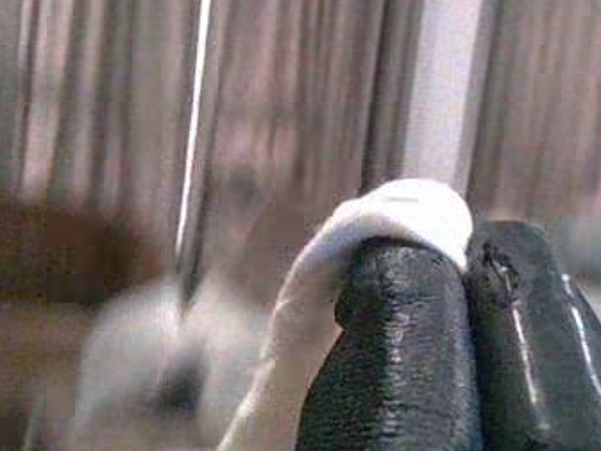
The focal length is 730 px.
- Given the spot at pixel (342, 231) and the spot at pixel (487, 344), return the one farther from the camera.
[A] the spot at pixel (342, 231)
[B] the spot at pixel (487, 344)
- [A]
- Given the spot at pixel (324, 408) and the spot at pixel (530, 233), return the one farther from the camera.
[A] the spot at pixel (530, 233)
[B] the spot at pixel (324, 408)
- [A]
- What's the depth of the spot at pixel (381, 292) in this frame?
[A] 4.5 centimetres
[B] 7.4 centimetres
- [B]
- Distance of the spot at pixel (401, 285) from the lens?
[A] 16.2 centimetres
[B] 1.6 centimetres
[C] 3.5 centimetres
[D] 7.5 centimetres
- [D]
